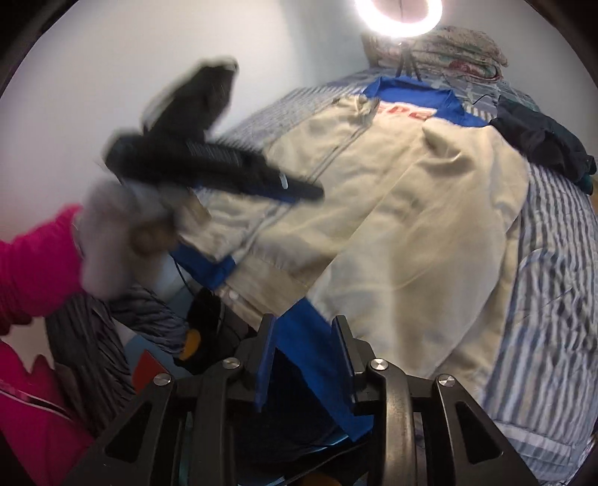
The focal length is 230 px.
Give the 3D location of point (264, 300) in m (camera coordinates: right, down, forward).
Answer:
(-0.036, 0.044, 0.246)

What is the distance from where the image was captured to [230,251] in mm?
295

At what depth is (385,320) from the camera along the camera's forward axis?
0.193 m

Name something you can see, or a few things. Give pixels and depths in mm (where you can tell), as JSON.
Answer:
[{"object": "beige sleeve", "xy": [422, 239], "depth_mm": 227}, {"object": "dark garment", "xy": [541, 142]}, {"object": "ring light", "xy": [398, 16]}, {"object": "pink sleeve", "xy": [33, 257]}, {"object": "striped bed cover", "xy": [552, 283]}, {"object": "jacket", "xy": [355, 193], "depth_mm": 305}]

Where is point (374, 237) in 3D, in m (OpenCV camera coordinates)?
(0.088, -0.025, 0.253)

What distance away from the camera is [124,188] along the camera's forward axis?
143 millimetres

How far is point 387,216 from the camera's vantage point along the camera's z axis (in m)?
0.267

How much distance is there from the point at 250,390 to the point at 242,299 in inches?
7.62

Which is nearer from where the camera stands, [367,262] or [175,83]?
[367,262]

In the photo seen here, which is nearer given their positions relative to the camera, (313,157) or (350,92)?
(313,157)

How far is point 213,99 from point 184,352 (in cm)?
53.8

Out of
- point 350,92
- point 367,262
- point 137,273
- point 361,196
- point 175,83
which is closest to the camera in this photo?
point 137,273

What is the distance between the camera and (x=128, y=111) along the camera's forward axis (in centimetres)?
37.8

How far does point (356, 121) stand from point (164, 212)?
0.422 m

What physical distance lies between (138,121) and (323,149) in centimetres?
49.4

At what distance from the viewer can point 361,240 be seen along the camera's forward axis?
0.835ft

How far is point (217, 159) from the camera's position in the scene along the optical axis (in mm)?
143

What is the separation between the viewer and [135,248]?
161 millimetres
